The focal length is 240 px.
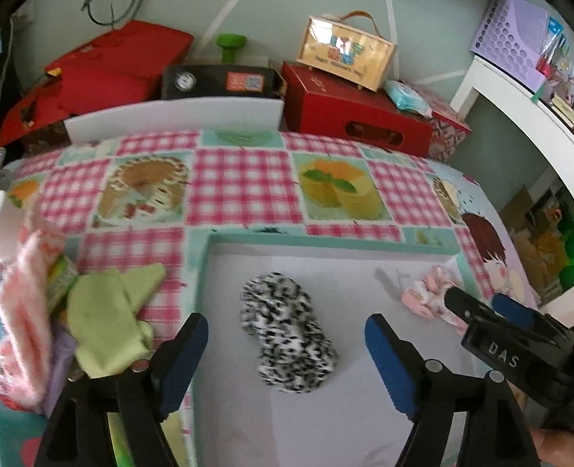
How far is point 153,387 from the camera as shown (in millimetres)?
58

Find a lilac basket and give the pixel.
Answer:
[512, 36]

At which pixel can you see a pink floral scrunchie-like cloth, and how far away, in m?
[428, 295], 0.202 m

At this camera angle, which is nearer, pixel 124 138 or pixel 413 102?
pixel 124 138

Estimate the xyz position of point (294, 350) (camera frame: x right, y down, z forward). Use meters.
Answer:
(0.005, 0.078, 0.150)

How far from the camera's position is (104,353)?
0.408 ft

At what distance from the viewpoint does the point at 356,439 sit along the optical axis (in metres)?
0.138

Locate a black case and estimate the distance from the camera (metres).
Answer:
[219,81], 0.317 metres

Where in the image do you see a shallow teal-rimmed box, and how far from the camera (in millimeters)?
(207, 297), 187 millimeters

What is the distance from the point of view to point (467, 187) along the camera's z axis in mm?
400

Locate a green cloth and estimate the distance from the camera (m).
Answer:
(108,317), 0.146 m

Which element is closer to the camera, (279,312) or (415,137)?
(279,312)

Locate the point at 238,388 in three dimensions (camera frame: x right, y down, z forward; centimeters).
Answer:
(-3.6, 11.4, 15.1)

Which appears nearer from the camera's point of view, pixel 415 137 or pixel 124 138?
pixel 124 138

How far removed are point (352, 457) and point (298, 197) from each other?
26.8 cm

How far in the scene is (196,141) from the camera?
301 millimetres

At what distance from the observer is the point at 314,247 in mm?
222

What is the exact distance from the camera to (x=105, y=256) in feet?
0.627

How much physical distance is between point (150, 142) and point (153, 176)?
0.245 feet

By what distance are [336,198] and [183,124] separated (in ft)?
0.891

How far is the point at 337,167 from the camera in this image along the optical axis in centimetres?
32.4

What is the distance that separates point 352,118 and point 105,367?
516 millimetres

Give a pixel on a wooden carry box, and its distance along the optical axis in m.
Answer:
(345, 54), 0.421 m
